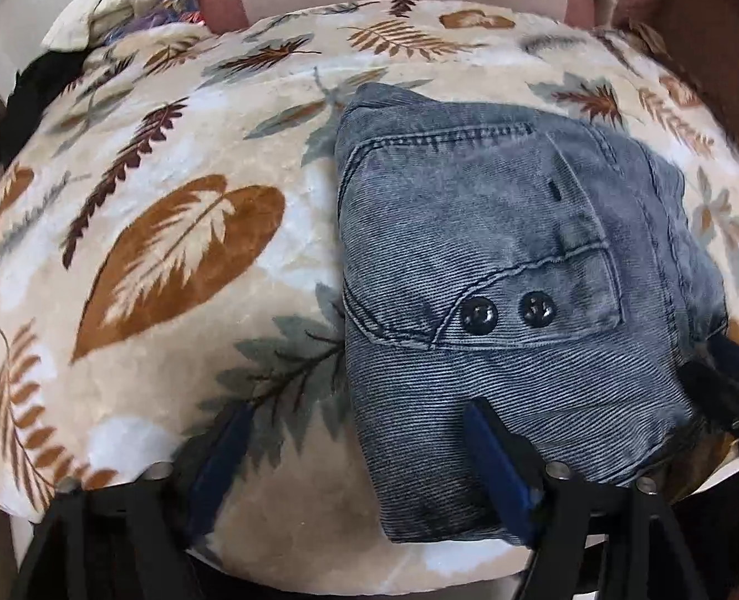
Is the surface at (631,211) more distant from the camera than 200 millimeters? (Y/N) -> N
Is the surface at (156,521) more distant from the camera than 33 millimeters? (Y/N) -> Y
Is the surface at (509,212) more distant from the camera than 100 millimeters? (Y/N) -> Y
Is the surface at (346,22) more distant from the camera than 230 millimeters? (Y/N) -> Y
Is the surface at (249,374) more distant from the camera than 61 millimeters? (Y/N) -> Y
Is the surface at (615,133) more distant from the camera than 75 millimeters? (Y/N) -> Y
